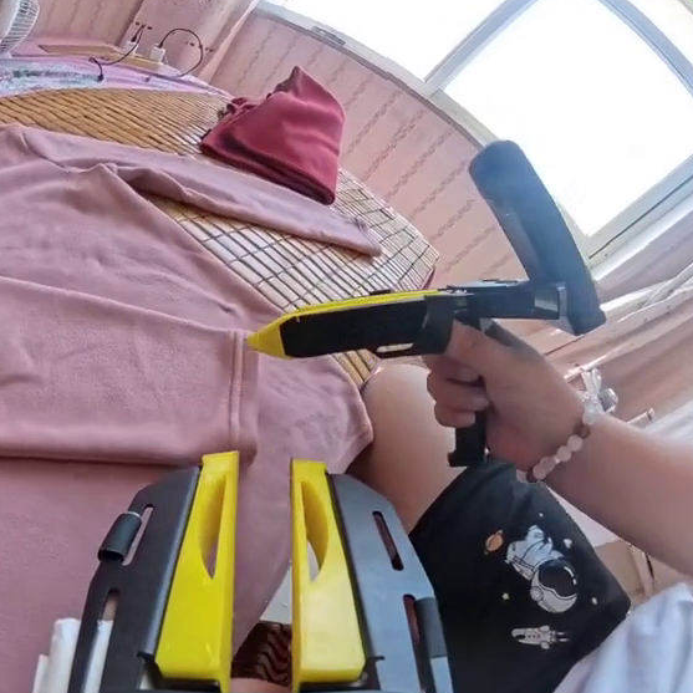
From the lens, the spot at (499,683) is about 15.4 cm away.
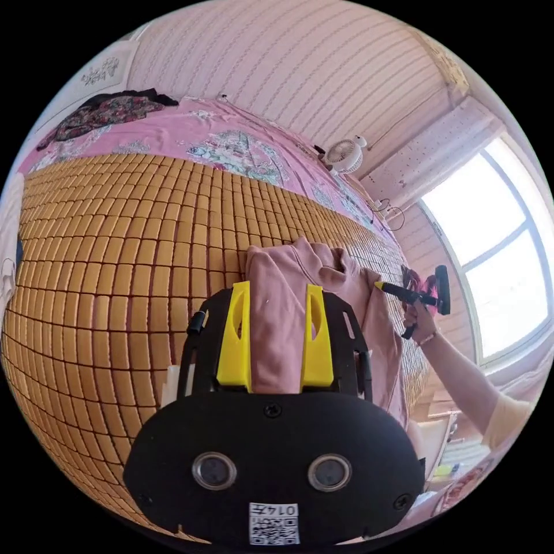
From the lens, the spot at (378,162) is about 133.4 cm away.
